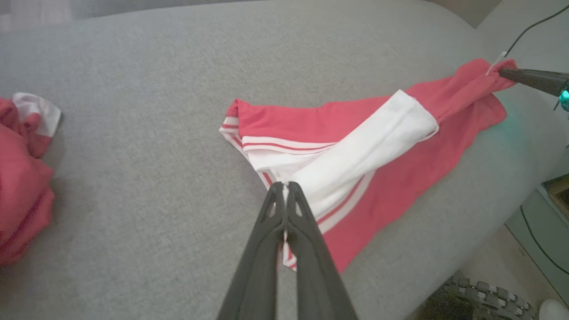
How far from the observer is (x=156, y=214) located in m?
0.175

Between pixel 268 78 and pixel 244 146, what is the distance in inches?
4.57

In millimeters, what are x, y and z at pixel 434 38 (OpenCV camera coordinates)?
(288, -254, 407)

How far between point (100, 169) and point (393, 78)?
1.194ft

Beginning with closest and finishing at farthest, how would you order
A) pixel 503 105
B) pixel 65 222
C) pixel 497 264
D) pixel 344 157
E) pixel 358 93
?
1. pixel 344 157
2. pixel 65 222
3. pixel 358 93
4. pixel 503 105
5. pixel 497 264

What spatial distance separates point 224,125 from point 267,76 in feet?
0.301

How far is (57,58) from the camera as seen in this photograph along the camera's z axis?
22.2cm

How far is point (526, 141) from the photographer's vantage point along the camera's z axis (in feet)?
1.171

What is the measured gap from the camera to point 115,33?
0.254 m

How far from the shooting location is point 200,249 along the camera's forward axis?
173 mm

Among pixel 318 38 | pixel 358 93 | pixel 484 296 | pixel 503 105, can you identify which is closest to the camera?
pixel 358 93

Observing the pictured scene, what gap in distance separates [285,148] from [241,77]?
0.121 meters

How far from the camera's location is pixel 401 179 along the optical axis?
9.51 inches

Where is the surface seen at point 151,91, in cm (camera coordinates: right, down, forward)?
(-13.8, -8.1, 22.1)

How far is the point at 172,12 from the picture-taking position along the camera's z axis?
29.6 cm

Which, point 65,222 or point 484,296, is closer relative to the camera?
point 65,222

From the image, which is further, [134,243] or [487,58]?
[487,58]

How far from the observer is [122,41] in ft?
0.815

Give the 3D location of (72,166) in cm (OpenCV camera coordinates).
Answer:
(-17.8, -0.3, 17.5)

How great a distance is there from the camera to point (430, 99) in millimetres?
289

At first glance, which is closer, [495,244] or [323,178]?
[323,178]

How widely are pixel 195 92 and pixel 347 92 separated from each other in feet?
0.598

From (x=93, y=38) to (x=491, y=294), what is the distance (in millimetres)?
794
